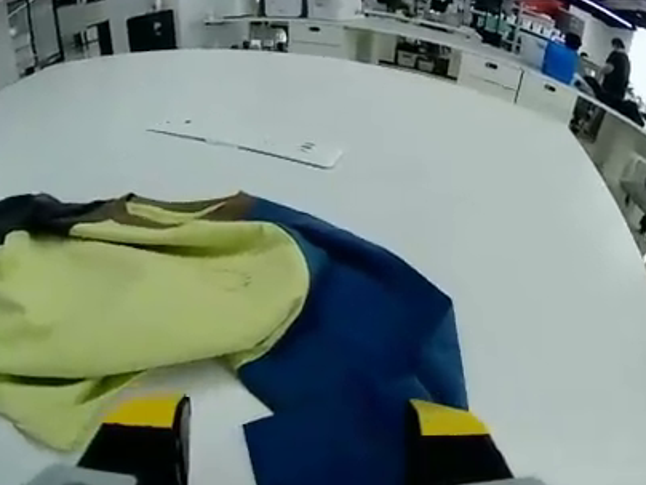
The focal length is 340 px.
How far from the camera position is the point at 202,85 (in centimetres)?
61.6

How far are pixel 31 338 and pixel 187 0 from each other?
2.843 metres

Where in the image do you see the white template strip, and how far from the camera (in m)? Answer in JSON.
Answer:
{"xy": [248, 141], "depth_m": 0.414}

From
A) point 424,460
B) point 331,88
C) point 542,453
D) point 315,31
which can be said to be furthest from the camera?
point 315,31

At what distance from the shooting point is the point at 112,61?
942 mm

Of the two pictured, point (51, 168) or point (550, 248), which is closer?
point (550, 248)

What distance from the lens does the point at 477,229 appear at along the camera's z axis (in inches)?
12.42

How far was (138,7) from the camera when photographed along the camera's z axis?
2021 millimetres

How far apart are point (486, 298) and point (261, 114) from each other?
41.2 centimetres

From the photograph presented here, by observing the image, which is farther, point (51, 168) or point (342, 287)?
point (51, 168)

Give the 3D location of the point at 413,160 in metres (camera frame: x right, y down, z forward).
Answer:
(0.115, -0.102, 0.409)

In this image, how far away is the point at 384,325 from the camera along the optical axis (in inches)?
8.41

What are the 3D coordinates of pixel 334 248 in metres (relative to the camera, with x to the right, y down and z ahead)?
(0.009, 0.005, 0.258)

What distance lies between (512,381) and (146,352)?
0.769 feet

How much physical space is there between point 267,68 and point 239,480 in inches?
32.05

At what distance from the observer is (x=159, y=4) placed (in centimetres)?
194.5

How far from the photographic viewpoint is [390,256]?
250mm

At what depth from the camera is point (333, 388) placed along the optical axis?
181 mm
